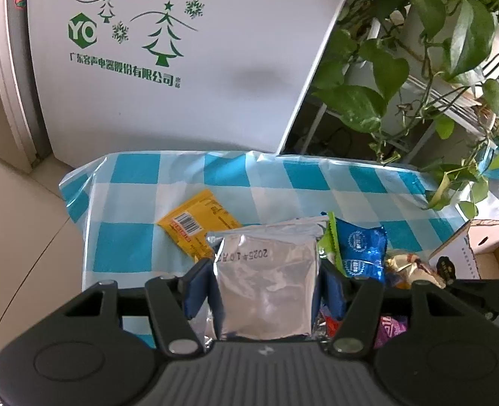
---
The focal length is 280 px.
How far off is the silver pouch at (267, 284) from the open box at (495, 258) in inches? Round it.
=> 18 inches
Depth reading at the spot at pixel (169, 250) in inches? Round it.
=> 10 inches
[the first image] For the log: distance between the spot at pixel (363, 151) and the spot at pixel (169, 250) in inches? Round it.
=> 27 inches
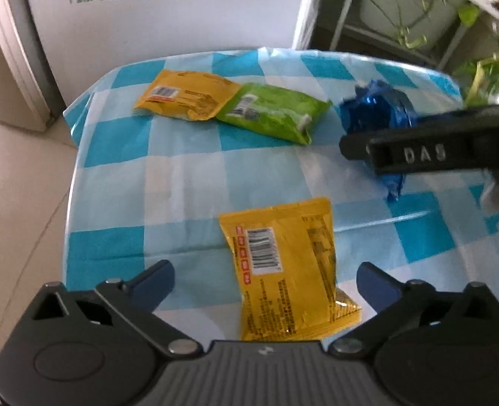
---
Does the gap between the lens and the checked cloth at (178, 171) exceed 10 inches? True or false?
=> False
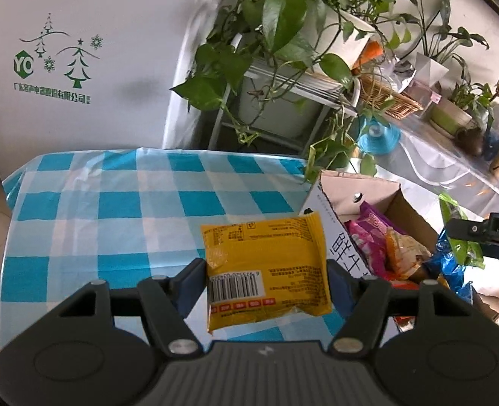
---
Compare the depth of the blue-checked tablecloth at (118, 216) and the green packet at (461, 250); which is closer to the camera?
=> The green packet
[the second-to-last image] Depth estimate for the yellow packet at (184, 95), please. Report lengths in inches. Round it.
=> 9 inches
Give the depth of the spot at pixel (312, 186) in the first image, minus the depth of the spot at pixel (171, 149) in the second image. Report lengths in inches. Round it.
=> 6 inches
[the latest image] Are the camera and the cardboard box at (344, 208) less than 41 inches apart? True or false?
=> True
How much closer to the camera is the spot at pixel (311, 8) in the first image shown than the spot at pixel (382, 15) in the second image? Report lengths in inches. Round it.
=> 9 inches
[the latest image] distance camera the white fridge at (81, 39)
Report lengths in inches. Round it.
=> 13 inches
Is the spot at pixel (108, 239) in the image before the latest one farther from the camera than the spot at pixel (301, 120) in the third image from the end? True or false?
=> False
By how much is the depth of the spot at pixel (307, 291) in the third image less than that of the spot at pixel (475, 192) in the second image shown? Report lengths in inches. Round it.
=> 3 inches
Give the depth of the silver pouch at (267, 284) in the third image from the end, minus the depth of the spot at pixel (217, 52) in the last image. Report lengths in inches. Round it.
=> -12 inches
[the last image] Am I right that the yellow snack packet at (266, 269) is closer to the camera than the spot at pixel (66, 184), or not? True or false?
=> True
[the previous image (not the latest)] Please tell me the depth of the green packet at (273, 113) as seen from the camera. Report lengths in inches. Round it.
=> 8 inches
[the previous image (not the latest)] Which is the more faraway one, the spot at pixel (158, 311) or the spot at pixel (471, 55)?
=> The spot at pixel (471, 55)
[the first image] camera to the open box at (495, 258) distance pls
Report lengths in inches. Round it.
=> 13 inches
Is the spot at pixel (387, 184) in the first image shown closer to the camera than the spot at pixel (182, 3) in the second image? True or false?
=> False
